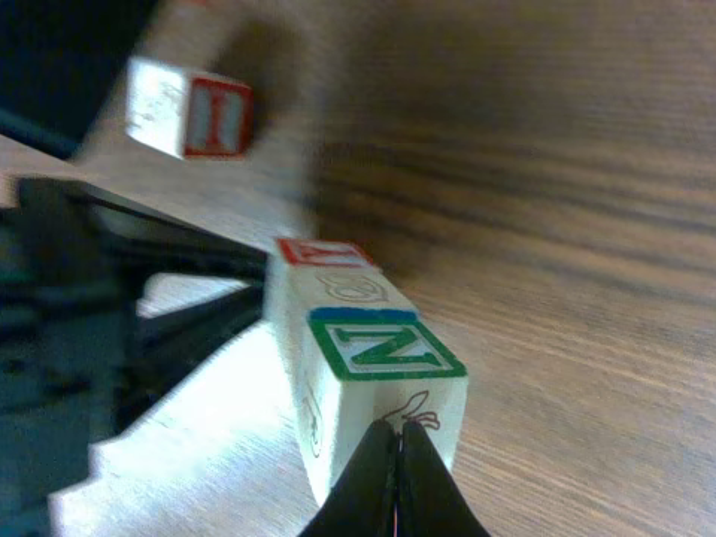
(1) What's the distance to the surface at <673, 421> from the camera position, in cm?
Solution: Somewhere near 12.6 cm.
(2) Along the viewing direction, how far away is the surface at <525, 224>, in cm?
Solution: Around 14.1 cm.
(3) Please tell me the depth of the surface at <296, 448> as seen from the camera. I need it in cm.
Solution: That's 21.5 cm.
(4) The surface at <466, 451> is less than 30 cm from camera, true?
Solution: Yep
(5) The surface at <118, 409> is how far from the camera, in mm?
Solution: The surface at <118, 409> sits about 139 mm away.
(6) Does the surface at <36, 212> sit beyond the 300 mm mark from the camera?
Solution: Nope
